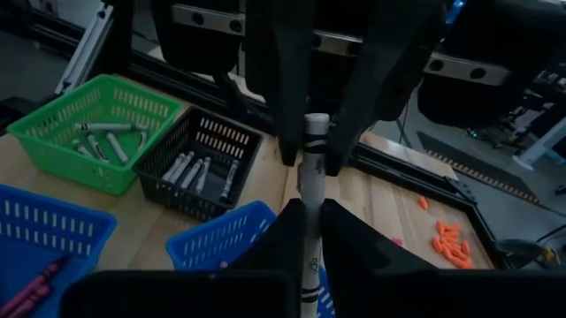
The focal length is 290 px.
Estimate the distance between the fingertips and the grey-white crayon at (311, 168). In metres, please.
The Euclidean distance from the gripper fingertips to the grey-white crayon at (311, 168) is 0.021 metres.

